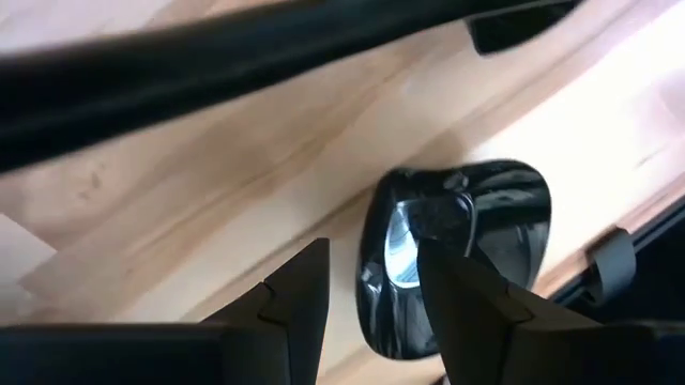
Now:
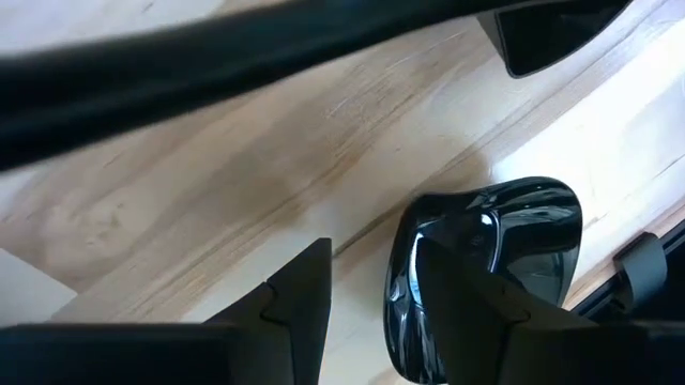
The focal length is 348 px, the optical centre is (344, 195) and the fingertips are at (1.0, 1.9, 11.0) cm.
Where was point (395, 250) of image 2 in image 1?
[367, 228]
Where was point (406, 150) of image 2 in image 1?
[384, 128]
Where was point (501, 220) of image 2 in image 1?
[475, 203]
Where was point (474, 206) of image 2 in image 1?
[449, 189]
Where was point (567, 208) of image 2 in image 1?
[531, 191]
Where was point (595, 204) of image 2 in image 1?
[569, 197]
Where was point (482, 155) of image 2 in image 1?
[459, 138]
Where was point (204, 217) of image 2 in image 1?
[185, 182]
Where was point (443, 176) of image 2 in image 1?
[419, 155]
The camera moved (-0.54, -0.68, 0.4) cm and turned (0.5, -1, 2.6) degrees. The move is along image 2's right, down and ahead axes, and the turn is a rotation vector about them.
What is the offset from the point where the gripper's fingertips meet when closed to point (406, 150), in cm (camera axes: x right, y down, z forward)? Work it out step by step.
Match in image 1: (384, 128)
Lens distortion: small
With the camera's turn undone = (384, 128) rotated by (-0.5, 1, -2.6) degrees = (387, 129)
Parallax in y = 129 − 150 = -21 px
Pixels from centre = 129 − 195 = -66 px
Depth = (focal length × move down − pixels from centre × move ahead) / parallax = (348 × (-0.68) − (-66) × 0.4) / (-21) = (-236.64 − (-26.4)) / (-21) = -210.24 / (-21) = 10.0 cm
Right of the camera = (x − centre x) × depth / focal length = (406 − 344) × 10.0 / 348 = 1.8 cm
Down from the camera = (y − centre y) × depth / focal length = (150 − 195) × 10.0 / 348 = -1.3 cm
From the fingertips = (right, down, depth) − fingertips = (1.8, -1.3, 10.0) − (1.0, 1.9, 11.0) = (0.8, -3.2, -1.0) cm
Between the fingers? no
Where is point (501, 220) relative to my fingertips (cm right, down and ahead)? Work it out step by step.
Match in image 1: (475, 203)
Lens distortion: small
With the camera's turn undone = (475, 203) rotated by (-0.5, 1, -2.6) degrees = (482, 200)
Parallax in y = 200 − 220 = -20 px
Pixels from centre = 200 − 195 = 5 px
Depth = (focal length × move down − pixels from centre × move ahead) / parallax = (348 × (-0.68) − 5 × 0.4) / (-20) = (-236.64 − 2) / (-20) = -238.64 / (-20) = 11.9 cm
Right of the camera = (x − centre x) × depth / focal length = (501 − 344) × 11.9 / 348 = 5.4 cm
Down from the camera = (y − centre y) × depth / focal length = (220 − 195) × 11.9 / 348 = 0.9 cm
From the fingertips = (right, down, depth) − fingertips = (5.4, 0.9, 11.9) − (1.0, 1.9, 11.0) = (4.4, -1.0, 0.9) cm
Between the fingers? maybe
